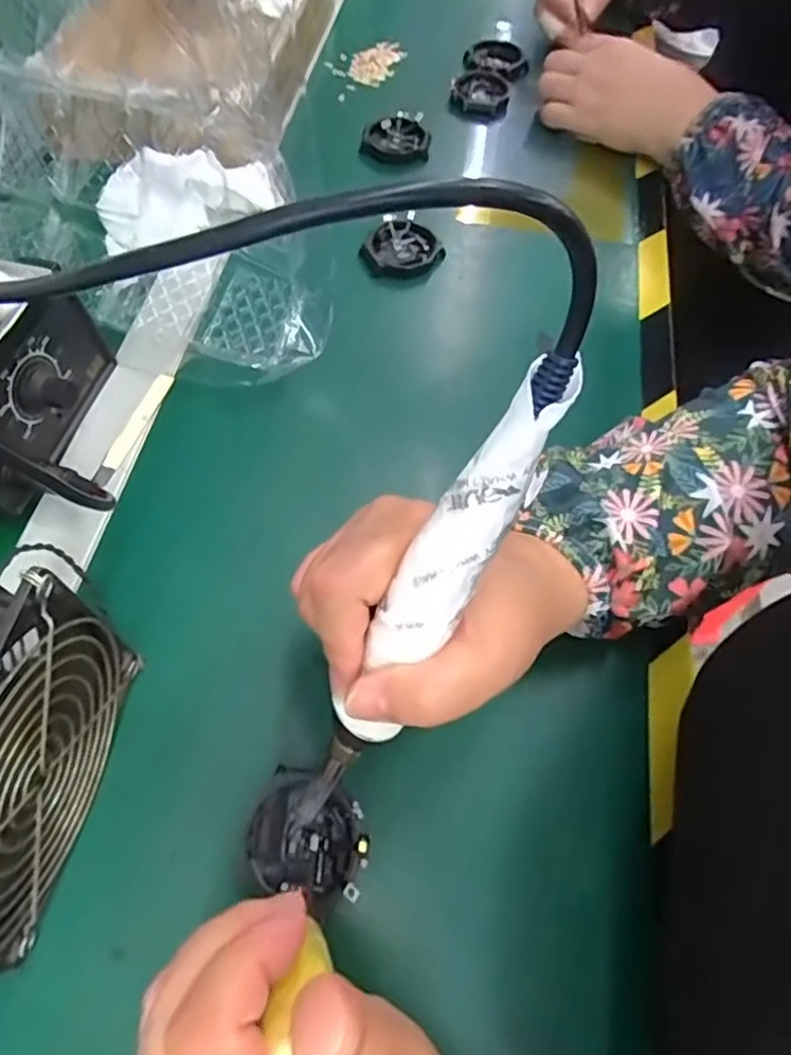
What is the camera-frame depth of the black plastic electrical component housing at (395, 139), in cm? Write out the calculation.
Edges: (361, 139), (431, 139)
Physical size across the view: about 5.6 cm
Size in pixels = 431 - 361 = 70 px
Focal length: about 640 px
Depth = focal length * physical size / size in pixels = 640 * 5.6 / 70 = 51.2 cm
